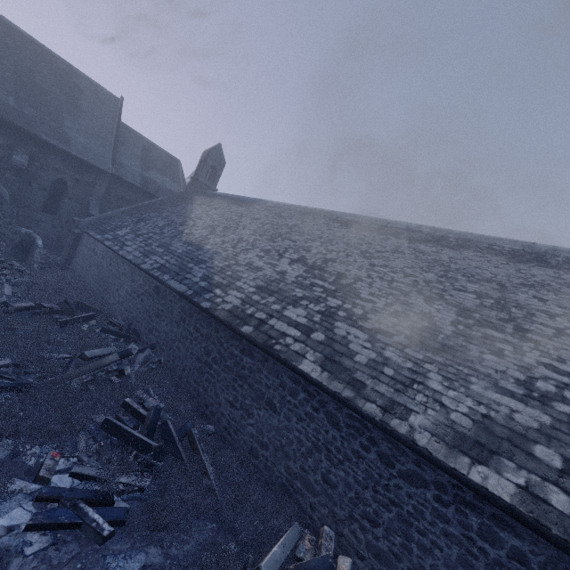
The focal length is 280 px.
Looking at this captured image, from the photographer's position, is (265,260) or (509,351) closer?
(509,351)

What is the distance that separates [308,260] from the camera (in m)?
10.9

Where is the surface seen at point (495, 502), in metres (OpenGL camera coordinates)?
(2.97, -3.07, -4.02)

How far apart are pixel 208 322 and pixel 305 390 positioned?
13.1 feet

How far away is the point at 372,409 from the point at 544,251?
8.78 m

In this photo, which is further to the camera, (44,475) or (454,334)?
(454,334)

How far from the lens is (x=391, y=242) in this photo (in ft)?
38.1

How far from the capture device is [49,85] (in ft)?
62.3

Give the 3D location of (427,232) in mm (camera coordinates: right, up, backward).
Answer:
(5925, 2196, -11812)

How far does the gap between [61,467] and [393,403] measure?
6.02m

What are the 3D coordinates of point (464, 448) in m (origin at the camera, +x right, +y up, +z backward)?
(2.89, -2.63, -4.59)

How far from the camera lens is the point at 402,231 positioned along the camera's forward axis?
12359 millimetres

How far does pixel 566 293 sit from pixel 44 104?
28.1 m

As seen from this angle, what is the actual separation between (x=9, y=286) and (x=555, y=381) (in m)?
17.4

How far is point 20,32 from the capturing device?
18516mm

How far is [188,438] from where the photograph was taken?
21.0ft

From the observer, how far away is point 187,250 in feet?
42.7

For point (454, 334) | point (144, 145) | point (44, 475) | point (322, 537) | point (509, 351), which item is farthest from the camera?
point (144, 145)

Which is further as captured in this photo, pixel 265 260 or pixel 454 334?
pixel 265 260

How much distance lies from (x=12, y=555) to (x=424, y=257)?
11.6 metres

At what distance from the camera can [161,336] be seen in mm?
10289

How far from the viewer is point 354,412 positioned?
5.66 meters

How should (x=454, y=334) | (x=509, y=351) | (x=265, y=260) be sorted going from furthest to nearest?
(x=265, y=260), (x=454, y=334), (x=509, y=351)
